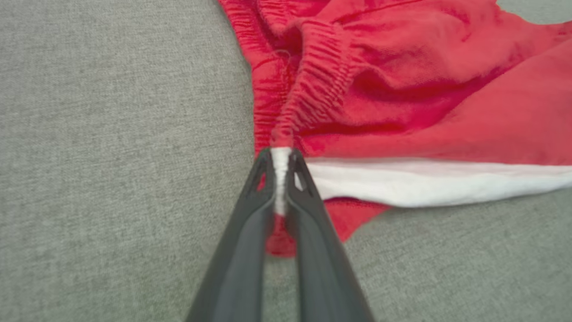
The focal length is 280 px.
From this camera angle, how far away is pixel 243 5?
0.16m

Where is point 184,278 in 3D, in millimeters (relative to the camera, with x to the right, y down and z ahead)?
(-37, 42, 100)

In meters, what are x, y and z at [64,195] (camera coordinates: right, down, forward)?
(-0.086, 0.014, 0.101)

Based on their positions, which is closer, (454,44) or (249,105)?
(249,105)

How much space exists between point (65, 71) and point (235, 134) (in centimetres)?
9.0

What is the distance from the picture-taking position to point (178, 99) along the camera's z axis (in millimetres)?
129

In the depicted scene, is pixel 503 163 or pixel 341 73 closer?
pixel 341 73

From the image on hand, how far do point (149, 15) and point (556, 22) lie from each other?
361mm

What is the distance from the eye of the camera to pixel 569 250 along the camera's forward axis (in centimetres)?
14.5

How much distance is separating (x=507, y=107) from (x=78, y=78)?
0.22 metres

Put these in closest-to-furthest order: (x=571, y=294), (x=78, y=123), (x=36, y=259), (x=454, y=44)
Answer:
(x=36, y=259) → (x=78, y=123) → (x=571, y=294) → (x=454, y=44)

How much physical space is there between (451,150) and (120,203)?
6.03 inches

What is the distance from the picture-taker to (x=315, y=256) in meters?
0.07

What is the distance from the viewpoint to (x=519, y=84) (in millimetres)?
159

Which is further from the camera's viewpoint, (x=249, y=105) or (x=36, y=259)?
(x=249, y=105)

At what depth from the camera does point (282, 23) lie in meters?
0.14

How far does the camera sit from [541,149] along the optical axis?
0.15m

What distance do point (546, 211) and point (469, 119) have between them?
0.217ft

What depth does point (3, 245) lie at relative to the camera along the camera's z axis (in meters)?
0.09

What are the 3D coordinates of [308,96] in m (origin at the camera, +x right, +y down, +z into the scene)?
(0.009, -0.027, 0.111)

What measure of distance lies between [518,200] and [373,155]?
0.09 meters

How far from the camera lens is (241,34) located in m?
0.15

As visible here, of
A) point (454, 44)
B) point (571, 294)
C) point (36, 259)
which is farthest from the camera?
point (454, 44)
